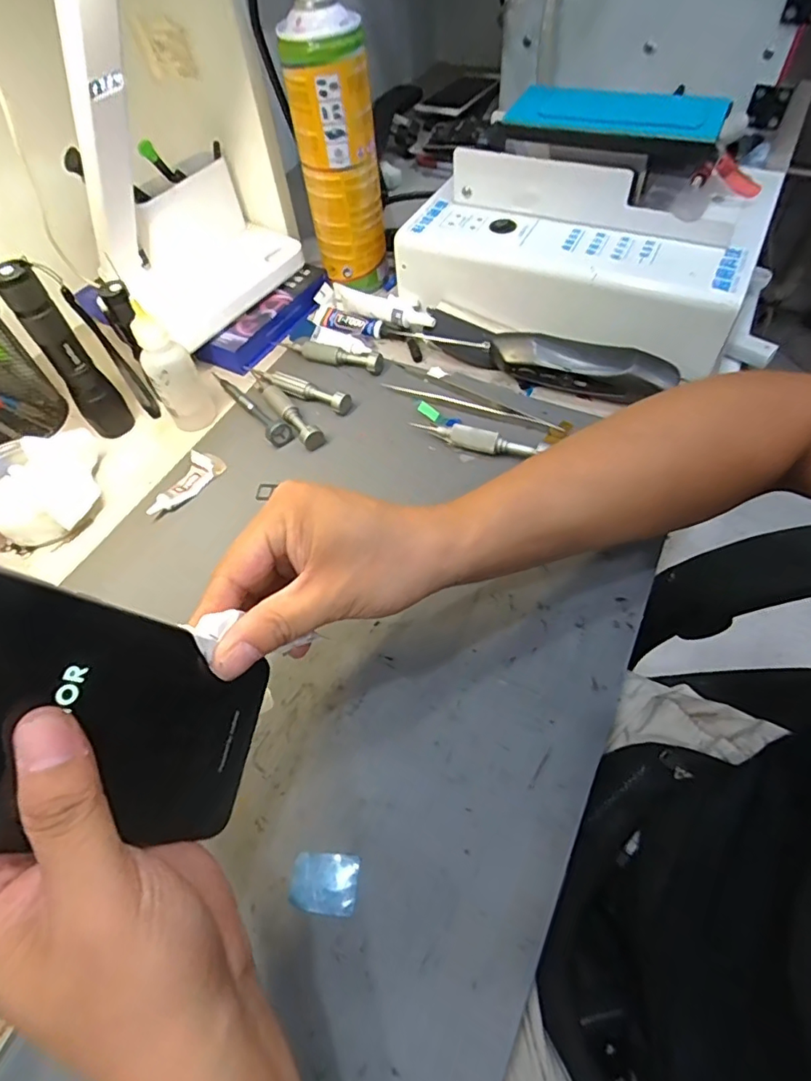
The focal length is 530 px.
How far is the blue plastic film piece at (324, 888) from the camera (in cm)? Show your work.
Edge pixels: (289, 885), (357, 884)
Real size across the view ≈ 3.2 cm
Size in pixels = √((357 − 289)² + (885 − 884)²) = 68 px
Distance from the camera = focal length × real size / size in pixels = 530 × 3.2 / 68 = 24.9 cm
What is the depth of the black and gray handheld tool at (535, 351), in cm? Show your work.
Edge pixels: (422, 334), (677, 385)
Real size across the view ≈ 20.9 cm
Size in pixels = √((677 − 422)² + (385 − 334)²) = 260 px
Distance from the camera = focal length × real size / size in pixels = 530 × 20.9 / 260 = 42.6 cm
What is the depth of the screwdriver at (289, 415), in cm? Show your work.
Edge pixels: (252, 373), (322, 446)
Real size across the view ≈ 8.1 cm
Size in pixels = √((322 − 252)² + (446 − 373)²) = 101 px
Distance from the camera = focal length × real size / size in pixels = 530 × 8.1 / 101 = 42.5 cm
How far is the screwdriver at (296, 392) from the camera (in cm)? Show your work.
Edge pixels: (253, 374), (352, 407)
Real size across the view ≈ 8.6 cm
Size in pixels = √((352 − 253)² + (407 − 374)²) = 104 px
Distance from the camera = focal length × real size / size in pixels = 530 × 8.6 / 104 = 43.8 cm
